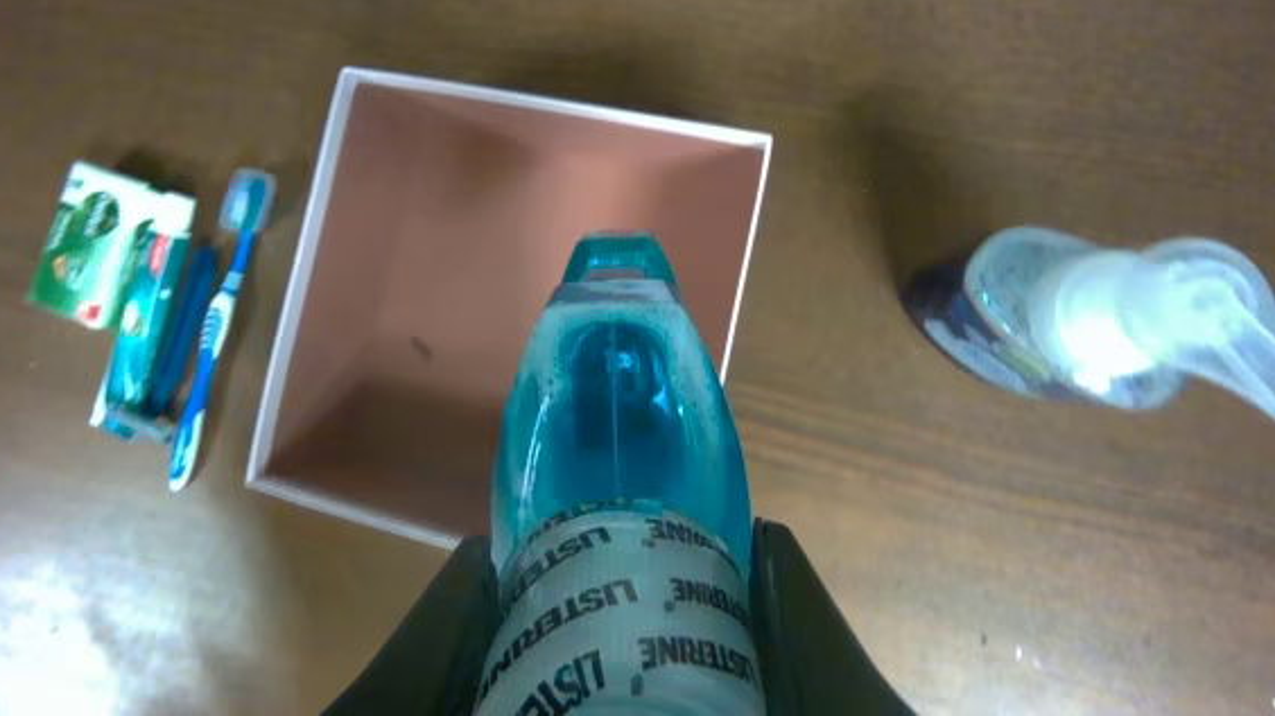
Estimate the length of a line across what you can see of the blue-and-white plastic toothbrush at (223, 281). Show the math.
Physical size ≈ 18.0 cm
Endpoints: (170, 468), (256, 171)
Size in pixels = sqrt((256 - 170)^2 + (468 - 171)^2) = 309 px
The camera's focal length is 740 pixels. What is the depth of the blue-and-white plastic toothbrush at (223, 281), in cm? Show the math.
Depth = focal length * physical size / size in pixels = 740 * 18.0 / 309 = 43.1 cm
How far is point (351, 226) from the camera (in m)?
0.36
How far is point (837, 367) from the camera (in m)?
0.37
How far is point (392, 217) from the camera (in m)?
0.41
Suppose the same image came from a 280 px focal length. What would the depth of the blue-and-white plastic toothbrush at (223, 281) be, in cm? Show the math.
Depth = focal length * physical size / size in pixels = 280 * 18.0 / 309 = 16.3 cm
